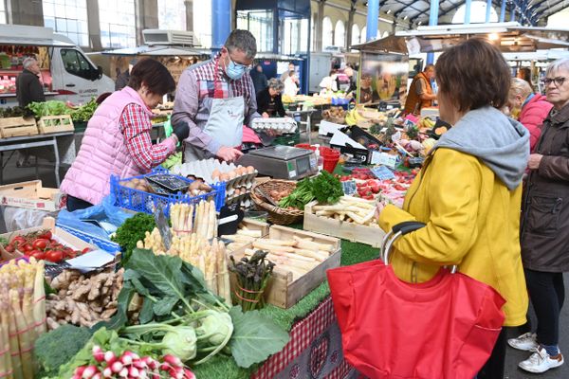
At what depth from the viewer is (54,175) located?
8.98 metres

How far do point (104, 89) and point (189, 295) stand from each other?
478 inches

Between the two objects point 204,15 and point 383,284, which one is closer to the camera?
point 383,284

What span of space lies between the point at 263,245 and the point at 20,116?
6.07 meters

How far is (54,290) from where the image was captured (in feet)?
6.17

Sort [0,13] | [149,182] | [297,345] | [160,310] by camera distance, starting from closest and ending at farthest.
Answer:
[160,310]
[297,345]
[149,182]
[0,13]

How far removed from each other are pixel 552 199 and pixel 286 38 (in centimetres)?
1808

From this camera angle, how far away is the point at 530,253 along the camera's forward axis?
2.97 metres

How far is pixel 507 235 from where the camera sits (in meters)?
1.96

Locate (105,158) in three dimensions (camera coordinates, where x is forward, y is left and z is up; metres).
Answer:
(3.04, 1.12, 0.19)

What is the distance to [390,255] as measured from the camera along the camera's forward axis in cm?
203

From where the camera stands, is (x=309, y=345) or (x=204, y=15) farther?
(x=204, y=15)

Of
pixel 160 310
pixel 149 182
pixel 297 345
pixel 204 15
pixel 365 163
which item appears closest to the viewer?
pixel 160 310

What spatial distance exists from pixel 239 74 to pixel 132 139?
135cm

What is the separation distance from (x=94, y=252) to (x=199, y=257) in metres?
0.60

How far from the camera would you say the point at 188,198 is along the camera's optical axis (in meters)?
2.59

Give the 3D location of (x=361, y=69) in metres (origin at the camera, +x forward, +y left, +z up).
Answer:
(9.34, -1.49, 2.32)

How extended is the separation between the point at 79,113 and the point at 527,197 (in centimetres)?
765

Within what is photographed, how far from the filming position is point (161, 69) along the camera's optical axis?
10.1 feet

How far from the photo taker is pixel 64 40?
1126 centimetres

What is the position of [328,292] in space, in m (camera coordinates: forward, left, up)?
(2.29, -0.21, -0.49)

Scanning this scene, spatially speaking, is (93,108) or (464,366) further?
(93,108)

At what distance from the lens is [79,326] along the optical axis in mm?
1677
